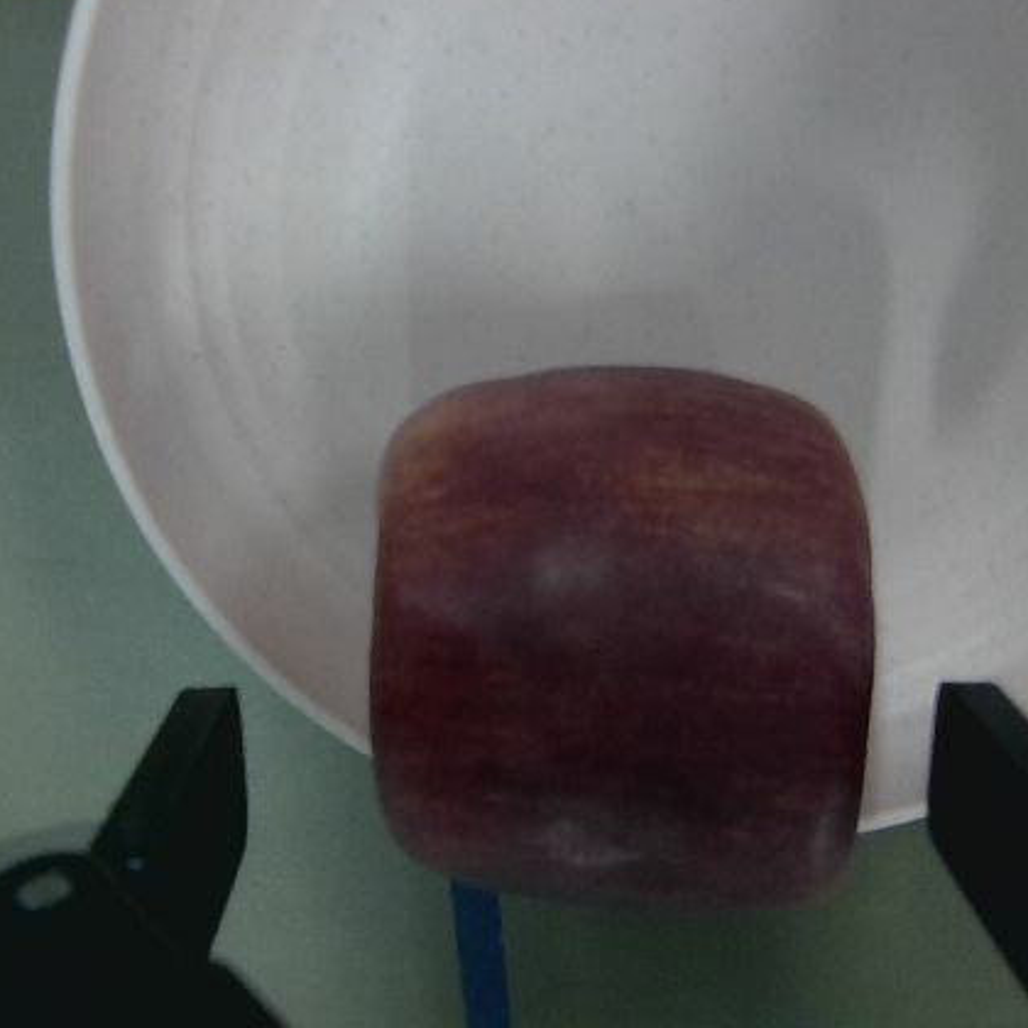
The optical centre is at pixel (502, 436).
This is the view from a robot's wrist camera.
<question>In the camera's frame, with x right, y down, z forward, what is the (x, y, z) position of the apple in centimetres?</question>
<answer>1.3, 2.6, 12.9</answer>
